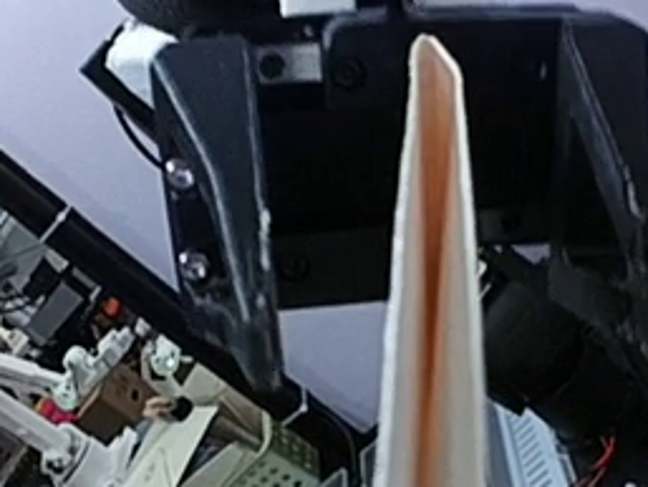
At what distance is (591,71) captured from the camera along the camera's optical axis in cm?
16.4

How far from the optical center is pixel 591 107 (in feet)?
0.521

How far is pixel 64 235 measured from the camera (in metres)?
0.729

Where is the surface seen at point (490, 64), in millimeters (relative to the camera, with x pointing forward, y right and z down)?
(186, 36, -40)

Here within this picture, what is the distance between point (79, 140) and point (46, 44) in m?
0.086

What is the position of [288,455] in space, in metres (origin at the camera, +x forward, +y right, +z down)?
(0.814, -0.035, 0.202)

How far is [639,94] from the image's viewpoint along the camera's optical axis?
0.523 feet

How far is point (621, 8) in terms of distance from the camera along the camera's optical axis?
0.654m

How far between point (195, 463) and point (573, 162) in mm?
687

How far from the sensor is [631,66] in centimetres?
16.6

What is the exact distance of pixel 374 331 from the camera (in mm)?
790

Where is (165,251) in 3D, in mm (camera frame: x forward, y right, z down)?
(751, -139, 6)

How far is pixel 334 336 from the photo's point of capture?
2.596ft

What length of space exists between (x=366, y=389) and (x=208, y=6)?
0.602m

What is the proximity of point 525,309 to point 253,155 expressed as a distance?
369 millimetres

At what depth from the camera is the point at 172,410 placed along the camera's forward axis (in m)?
0.887

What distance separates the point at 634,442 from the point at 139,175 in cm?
44.8
